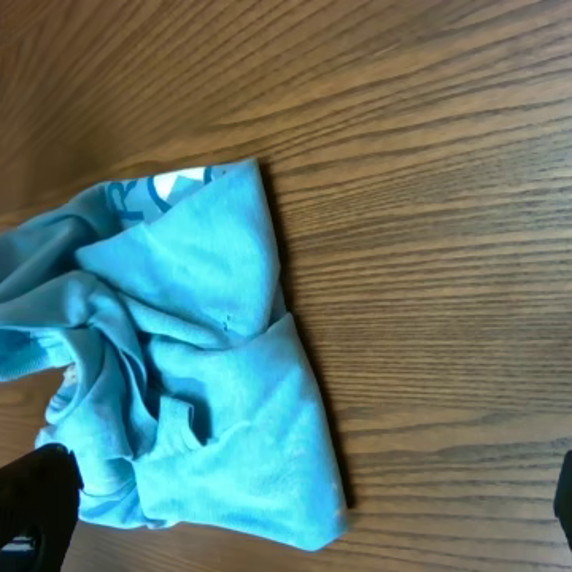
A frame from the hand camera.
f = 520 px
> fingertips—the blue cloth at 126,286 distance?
23.5 centimeters
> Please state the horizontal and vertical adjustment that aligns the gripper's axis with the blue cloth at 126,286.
11.3 centimeters left / 5.4 centimeters down
